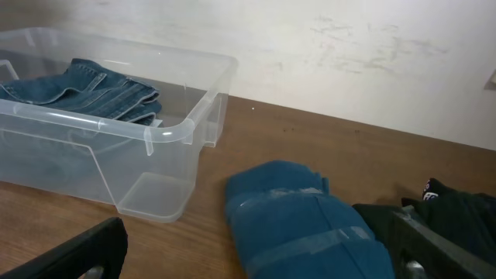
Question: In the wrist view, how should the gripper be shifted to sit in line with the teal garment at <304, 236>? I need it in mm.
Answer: Right 52 mm, down 102 mm.

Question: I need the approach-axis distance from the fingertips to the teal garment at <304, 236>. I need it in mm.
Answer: About 96 mm.

